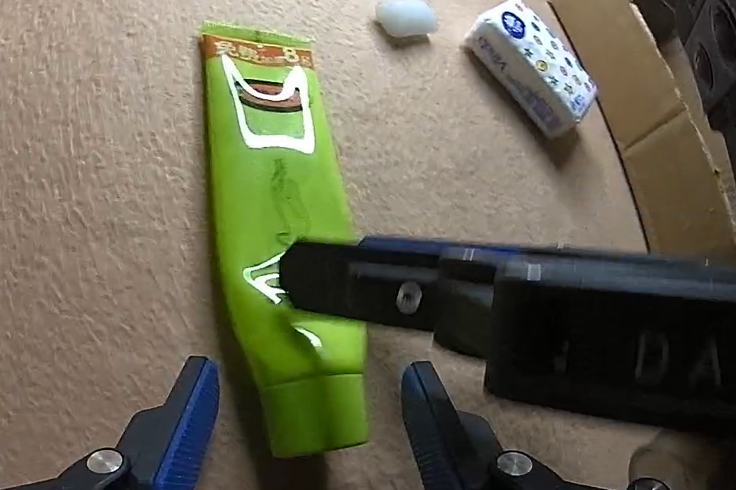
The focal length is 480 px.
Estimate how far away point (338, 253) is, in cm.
10.5
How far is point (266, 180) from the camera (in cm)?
14.8
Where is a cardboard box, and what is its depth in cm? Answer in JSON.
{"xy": [613, 17], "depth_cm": 26.2}
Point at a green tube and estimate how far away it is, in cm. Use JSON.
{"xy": [274, 177], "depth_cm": 14.9}
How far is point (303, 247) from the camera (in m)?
0.110
